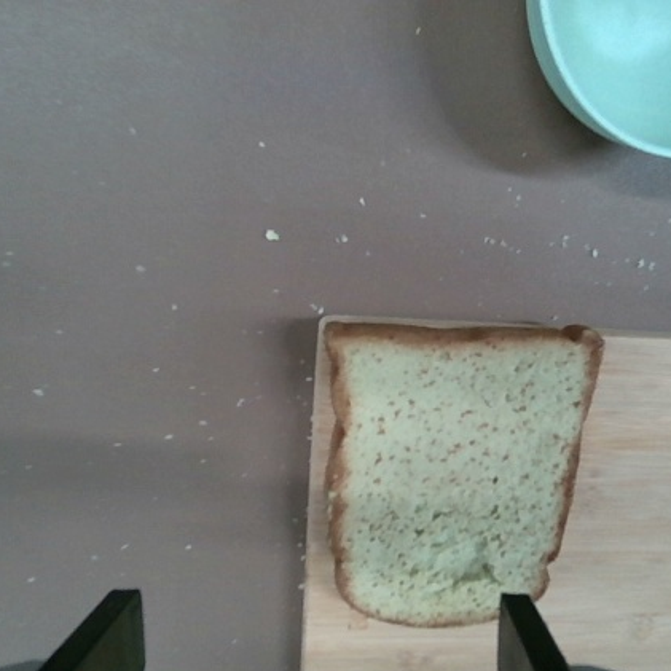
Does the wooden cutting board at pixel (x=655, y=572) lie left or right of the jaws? The lateral correction needed for the wooden cutting board at pixel (x=655, y=572) is to the right.
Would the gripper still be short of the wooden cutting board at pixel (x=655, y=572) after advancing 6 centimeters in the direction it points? yep
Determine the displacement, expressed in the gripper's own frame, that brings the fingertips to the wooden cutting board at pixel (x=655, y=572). The fingertips will meet the wooden cutting board at pixel (x=655, y=572) after a gripper-frame move of 16.0 centimeters to the right, 5.4 centimeters down and 14.4 centimeters forward.
